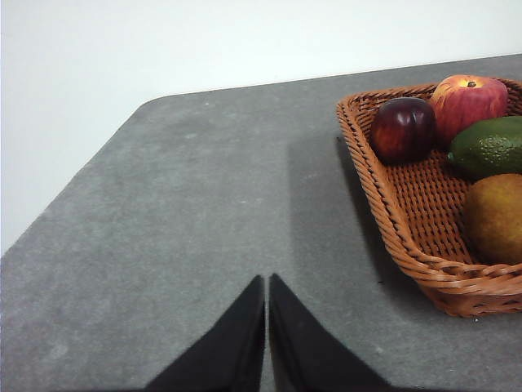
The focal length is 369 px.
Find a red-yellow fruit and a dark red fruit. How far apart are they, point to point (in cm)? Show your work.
Red-yellow fruit: pixel (470, 98), depth ≈ 34.3 cm
Dark red fruit: pixel (402, 129), depth ≈ 34.8 cm
Gap across the image ≈ 6.6 cm
Depth gap = 34.8 - 34.3 = 0.5 cm
Straight-line distance = √(gap across the image² + depth gap²) = √(6.6² + 0.5²) = 6.6 cm
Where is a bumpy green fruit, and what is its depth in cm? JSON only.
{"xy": [489, 146], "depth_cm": 30.9}
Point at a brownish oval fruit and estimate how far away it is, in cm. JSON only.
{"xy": [494, 217], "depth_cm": 23.7}
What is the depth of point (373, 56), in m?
0.679
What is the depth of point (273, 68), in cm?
69.3
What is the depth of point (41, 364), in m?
0.244
